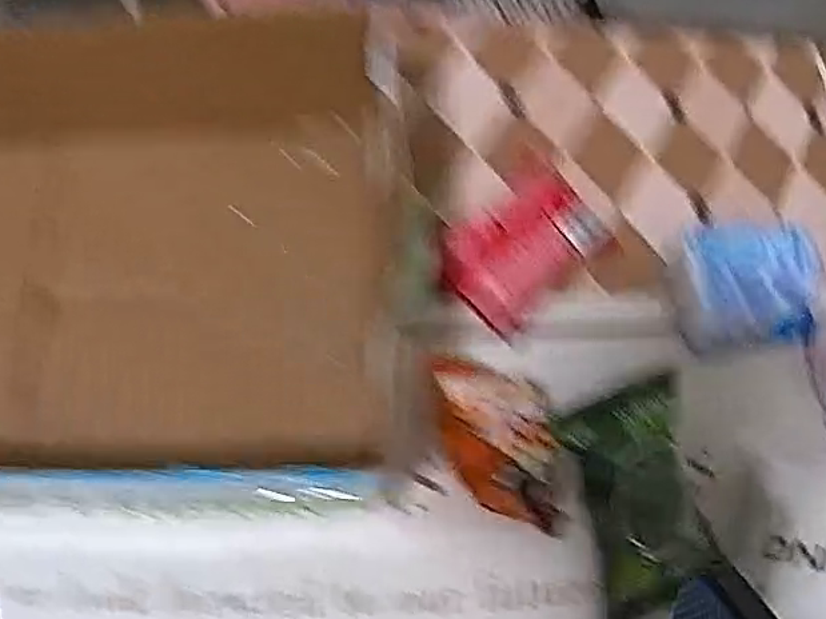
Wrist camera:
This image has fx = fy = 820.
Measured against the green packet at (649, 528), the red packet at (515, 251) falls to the left in the image.
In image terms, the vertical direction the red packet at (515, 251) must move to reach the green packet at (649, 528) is down.
